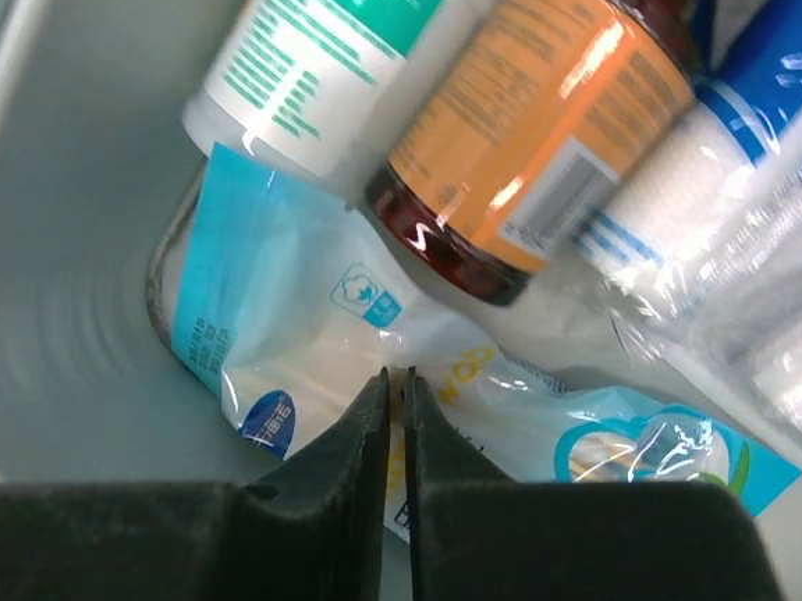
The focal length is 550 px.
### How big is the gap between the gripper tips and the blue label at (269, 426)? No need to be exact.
4 cm

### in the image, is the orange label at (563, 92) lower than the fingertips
no

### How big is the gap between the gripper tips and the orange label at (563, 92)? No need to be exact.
8 cm

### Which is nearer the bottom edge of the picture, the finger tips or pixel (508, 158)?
the finger tips

